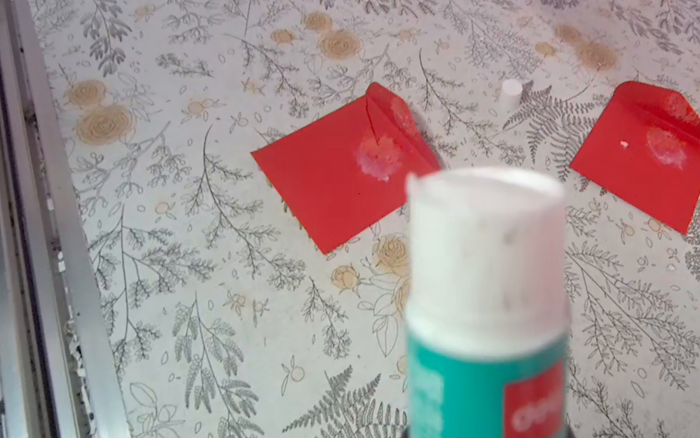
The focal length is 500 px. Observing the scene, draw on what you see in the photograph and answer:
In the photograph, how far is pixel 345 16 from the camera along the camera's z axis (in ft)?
1.670

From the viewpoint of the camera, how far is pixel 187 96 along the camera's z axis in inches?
17.97

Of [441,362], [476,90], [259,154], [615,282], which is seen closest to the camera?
[441,362]

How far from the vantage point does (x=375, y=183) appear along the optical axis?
393 millimetres

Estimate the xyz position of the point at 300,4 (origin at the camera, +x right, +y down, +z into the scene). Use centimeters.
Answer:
(-4.5, -20.0, 51.9)

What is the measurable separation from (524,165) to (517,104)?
2.52 inches

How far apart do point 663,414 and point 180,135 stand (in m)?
0.393

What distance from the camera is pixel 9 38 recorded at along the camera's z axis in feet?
1.660

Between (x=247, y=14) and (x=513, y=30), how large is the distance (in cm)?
26.3

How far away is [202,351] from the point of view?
1.095ft

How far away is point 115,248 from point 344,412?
185 mm

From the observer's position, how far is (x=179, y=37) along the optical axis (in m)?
0.497

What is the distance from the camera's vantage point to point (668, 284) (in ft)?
1.081

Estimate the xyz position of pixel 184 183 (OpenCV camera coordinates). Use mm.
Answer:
(-113, -27, 410)

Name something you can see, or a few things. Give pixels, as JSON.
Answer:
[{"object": "glue stick", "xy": [485, 353]}]

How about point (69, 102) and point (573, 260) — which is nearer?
point (573, 260)

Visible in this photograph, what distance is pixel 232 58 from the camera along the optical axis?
48.1 centimetres

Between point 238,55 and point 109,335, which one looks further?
point 238,55
